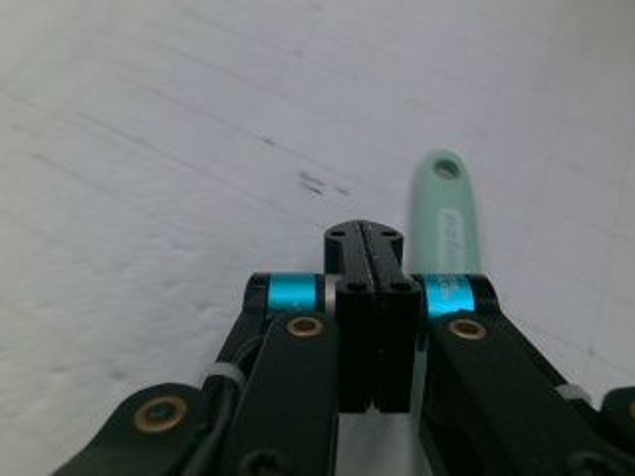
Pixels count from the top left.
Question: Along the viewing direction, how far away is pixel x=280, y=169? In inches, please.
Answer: 5.3in

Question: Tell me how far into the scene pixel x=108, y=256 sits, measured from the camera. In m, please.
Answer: 0.119m

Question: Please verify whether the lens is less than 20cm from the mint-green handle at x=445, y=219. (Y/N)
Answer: Y

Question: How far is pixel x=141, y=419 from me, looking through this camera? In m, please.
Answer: 0.053m

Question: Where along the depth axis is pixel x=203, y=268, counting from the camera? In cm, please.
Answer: 11.8cm

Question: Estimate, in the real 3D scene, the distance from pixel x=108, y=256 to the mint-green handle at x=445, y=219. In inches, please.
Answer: 3.8in

